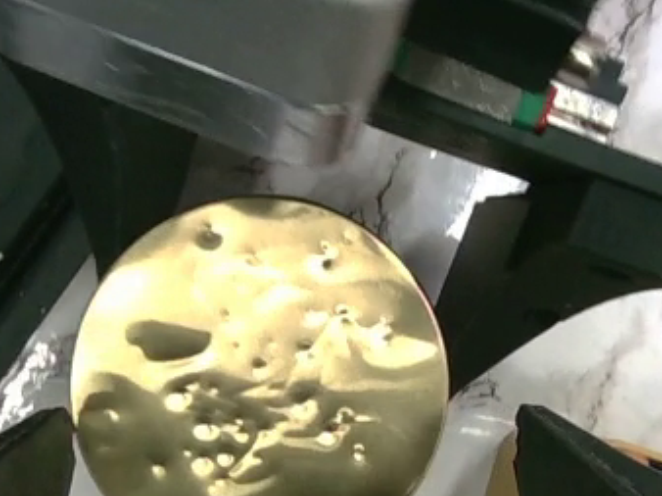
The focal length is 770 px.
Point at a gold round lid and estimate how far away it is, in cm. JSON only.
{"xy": [261, 381], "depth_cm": 16.4}
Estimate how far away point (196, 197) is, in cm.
23.6
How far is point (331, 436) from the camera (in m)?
0.164
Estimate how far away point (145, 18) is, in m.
0.069
